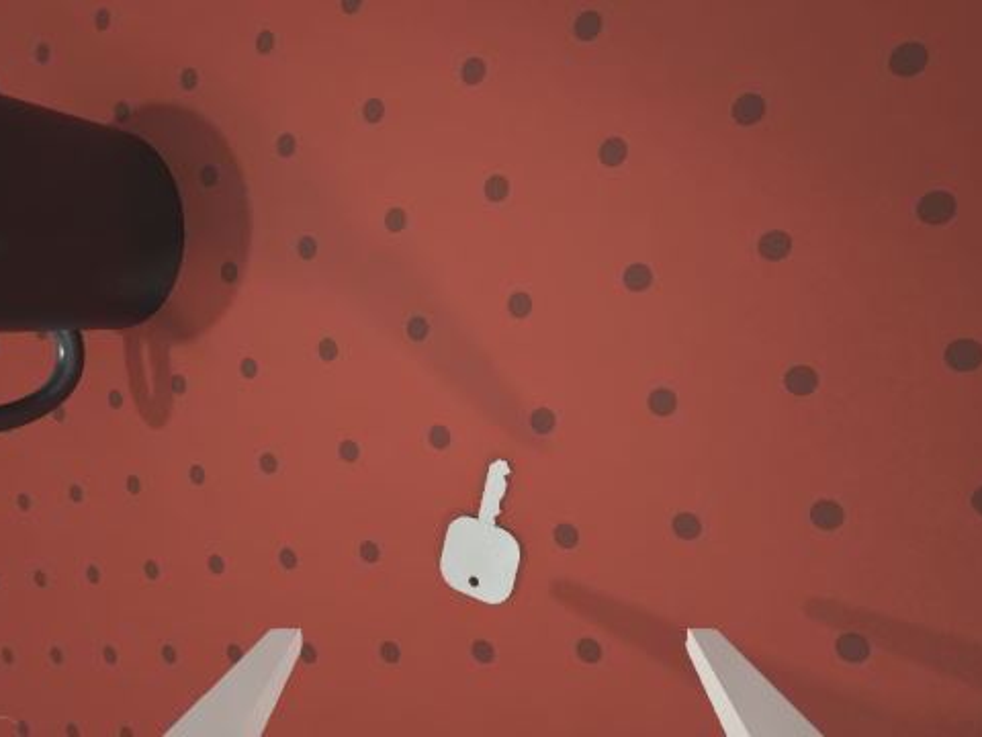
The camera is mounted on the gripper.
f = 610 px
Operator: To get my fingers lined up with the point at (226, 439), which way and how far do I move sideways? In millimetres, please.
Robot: left by 113
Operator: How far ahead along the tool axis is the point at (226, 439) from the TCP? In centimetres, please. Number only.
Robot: 11.3
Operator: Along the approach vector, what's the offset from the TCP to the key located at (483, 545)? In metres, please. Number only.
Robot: 0.066
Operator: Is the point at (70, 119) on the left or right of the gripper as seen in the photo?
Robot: left
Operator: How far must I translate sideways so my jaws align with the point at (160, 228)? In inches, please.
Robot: left by 5.2
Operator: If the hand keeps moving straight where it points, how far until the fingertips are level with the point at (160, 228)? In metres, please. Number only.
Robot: 0.116
